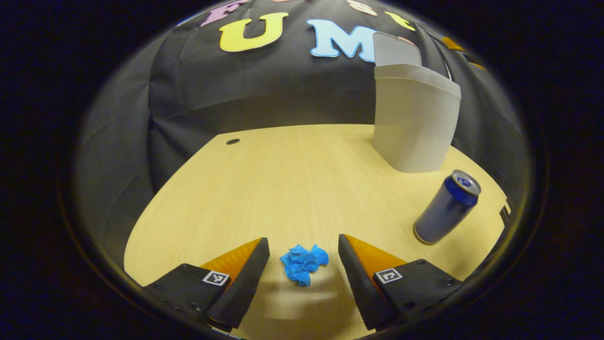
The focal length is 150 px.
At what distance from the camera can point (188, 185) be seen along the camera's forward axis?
0.302 m

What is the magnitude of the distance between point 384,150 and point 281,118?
0.485 m

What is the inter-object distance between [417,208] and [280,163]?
12.96 inches

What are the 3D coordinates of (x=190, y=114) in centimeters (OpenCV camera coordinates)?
(-57.8, -35.3, 56.8)

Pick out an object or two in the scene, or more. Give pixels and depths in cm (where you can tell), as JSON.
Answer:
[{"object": "blue crumpled paper", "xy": [303, 263], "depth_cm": 13.9}, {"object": "garbage bin", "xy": [415, 123], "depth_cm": 24.4}, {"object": "desk", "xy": [283, 179], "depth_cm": 31.1}, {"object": "pop can", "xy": [447, 207]}]

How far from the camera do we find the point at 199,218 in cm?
21.6

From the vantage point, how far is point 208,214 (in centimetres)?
22.7

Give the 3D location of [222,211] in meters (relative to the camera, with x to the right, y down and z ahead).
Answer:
(-0.141, 0.076, 0.234)

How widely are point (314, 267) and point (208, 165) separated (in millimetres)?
409

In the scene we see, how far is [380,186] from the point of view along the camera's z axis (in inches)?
10.85

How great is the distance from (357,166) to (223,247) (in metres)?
0.332

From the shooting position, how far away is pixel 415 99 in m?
0.211

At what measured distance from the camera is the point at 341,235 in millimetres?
140

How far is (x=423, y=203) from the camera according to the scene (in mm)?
221

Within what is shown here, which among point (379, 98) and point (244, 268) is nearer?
point (244, 268)

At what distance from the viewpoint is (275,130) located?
62.4 cm

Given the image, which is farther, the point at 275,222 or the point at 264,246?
the point at 275,222

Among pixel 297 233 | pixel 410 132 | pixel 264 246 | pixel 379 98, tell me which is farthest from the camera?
pixel 379 98
